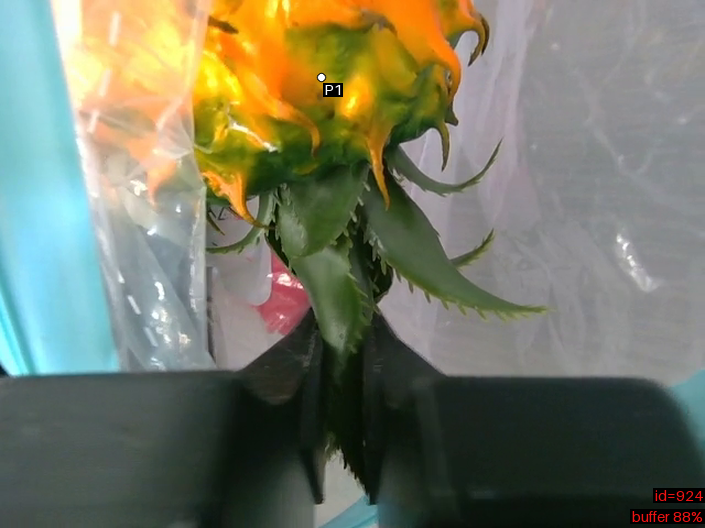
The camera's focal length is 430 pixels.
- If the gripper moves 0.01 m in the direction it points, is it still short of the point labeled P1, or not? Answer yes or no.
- yes
